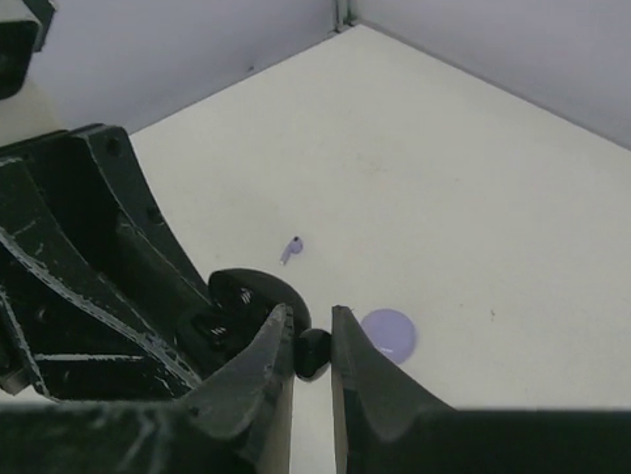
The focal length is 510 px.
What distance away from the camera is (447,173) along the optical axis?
572mm

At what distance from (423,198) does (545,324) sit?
0.597 feet

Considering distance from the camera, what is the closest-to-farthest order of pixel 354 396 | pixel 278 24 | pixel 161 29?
1. pixel 354 396
2. pixel 161 29
3. pixel 278 24

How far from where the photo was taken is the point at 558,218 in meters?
0.517

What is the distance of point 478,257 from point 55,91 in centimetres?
55.7

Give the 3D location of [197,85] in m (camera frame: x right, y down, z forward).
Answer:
(-0.180, -0.229, 0.784)

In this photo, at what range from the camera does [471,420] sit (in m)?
0.033

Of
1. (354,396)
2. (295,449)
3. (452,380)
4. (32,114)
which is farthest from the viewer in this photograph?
(452,380)

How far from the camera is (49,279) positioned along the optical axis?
178mm

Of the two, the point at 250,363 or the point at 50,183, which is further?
the point at 50,183

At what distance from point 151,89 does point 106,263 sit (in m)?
0.584

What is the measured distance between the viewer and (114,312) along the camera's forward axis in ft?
0.604

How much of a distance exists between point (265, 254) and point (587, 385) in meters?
0.306

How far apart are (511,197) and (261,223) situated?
0.875ft

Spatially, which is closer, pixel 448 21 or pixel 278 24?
pixel 448 21

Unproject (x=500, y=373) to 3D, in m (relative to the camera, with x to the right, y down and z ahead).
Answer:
(0.151, 0.112, 0.408)

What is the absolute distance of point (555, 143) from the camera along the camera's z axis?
59.4 cm

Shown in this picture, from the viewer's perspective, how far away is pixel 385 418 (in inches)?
2.76

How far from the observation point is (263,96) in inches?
27.60

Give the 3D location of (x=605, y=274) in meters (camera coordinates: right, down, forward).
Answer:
(0.269, 0.035, 0.466)

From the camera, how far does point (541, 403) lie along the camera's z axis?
389 mm

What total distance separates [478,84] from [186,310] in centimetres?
59.9

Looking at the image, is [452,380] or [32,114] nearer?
[32,114]
